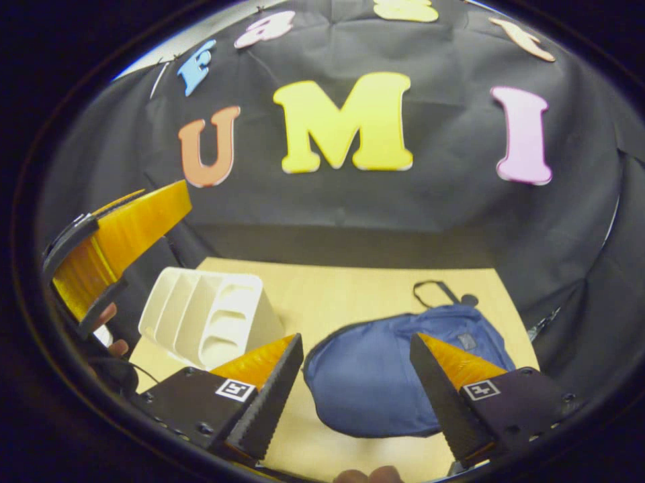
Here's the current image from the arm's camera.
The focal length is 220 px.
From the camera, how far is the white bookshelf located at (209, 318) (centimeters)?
37
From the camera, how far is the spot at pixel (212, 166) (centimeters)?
67
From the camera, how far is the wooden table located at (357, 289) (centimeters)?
65
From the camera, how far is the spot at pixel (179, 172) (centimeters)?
71
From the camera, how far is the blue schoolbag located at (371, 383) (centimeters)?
32
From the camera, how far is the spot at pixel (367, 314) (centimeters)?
55
